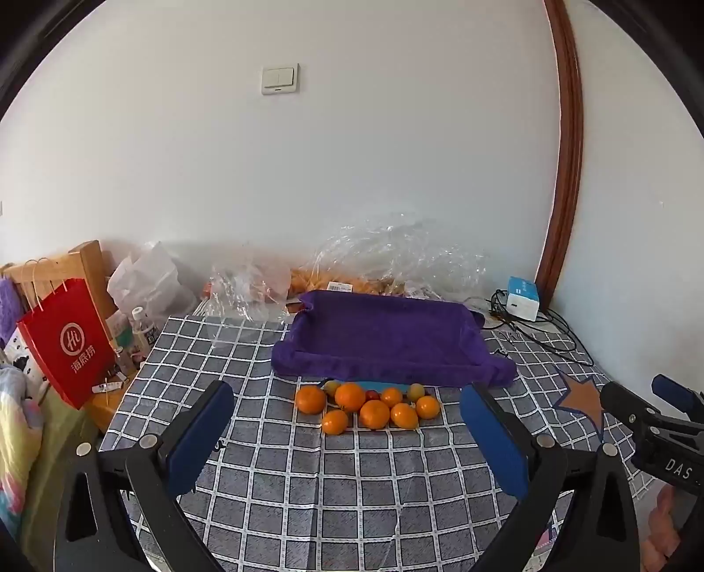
closest between the surface at 498,441 and the surface at 368,349	the surface at 498,441
depth reading for the surface at 231,315	49.8 centimeters
front-most of the surface at 117,341, the surface at 190,324	the surface at 190,324
distance camera to the surface at 477,170	57.2 centimeters
